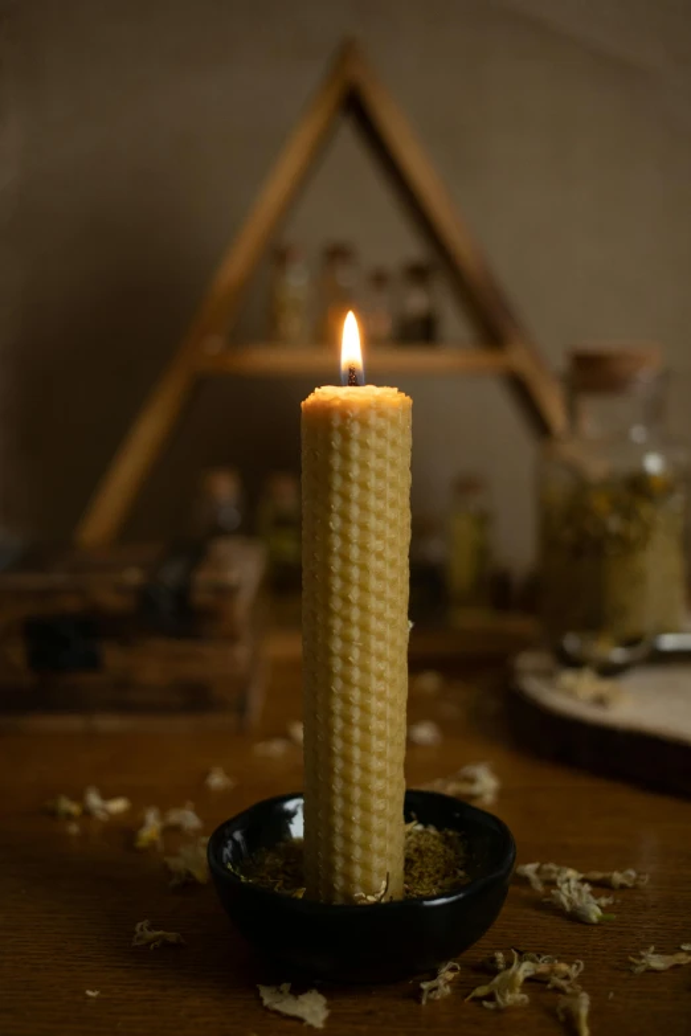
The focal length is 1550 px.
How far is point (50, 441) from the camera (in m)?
0.848
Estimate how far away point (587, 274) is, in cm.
83.7
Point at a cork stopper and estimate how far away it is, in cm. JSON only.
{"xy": [613, 367], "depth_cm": 65.9}
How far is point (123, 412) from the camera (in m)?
0.845
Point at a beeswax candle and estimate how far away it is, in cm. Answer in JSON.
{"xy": [354, 638], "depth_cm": 43.8}
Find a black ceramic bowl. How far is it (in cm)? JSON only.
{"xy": [372, 924], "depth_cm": 42.3}
